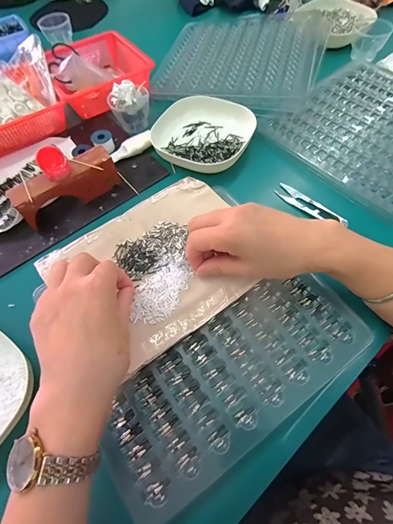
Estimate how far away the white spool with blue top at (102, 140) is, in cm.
44.9
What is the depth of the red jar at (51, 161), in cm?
35.6
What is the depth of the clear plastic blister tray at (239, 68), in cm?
53.8
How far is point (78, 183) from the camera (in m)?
0.37
